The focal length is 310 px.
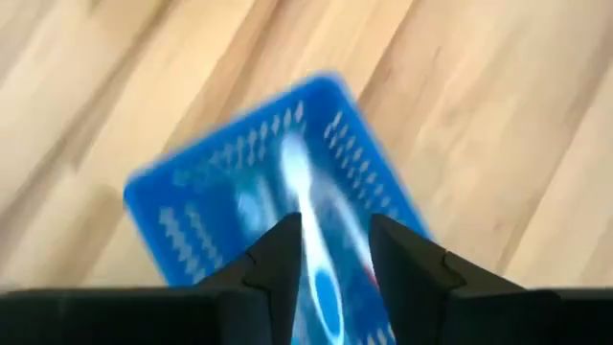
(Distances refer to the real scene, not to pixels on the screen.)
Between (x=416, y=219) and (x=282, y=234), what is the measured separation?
0.280ft

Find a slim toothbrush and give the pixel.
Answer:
(308, 207)

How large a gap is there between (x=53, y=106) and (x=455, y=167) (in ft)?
0.85

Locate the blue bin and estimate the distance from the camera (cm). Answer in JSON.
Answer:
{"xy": [271, 215], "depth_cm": 17.8}

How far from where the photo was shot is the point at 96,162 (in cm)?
19.3

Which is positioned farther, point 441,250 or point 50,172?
point 50,172

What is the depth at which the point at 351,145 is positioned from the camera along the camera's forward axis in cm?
16.0

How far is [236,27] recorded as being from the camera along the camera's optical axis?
201 millimetres

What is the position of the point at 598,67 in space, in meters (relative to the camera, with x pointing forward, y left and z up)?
(0.210, -0.197, 0.074)

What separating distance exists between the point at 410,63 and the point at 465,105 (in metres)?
0.05

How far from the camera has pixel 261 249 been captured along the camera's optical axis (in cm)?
7.7

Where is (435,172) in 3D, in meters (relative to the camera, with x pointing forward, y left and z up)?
(0.202, -0.082, 0.002)

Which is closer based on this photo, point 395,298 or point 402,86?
point 395,298

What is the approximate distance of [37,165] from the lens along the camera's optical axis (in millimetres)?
192

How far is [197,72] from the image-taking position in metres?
0.20

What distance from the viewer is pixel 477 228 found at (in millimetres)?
202

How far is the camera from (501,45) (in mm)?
208

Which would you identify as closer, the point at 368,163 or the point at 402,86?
the point at 368,163

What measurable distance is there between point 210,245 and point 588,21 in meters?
0.29
